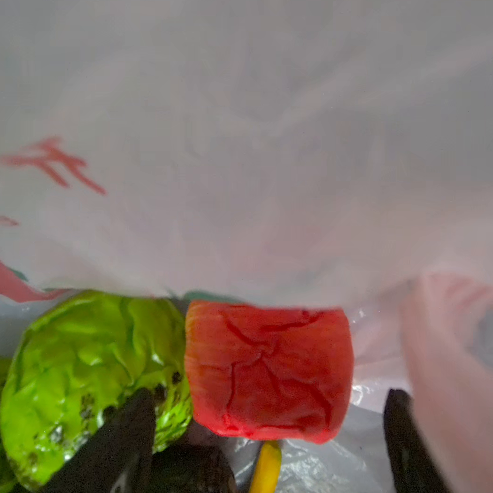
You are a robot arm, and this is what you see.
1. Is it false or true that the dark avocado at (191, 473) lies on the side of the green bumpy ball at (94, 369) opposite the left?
True
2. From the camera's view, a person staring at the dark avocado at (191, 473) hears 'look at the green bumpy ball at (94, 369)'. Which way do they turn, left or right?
Left
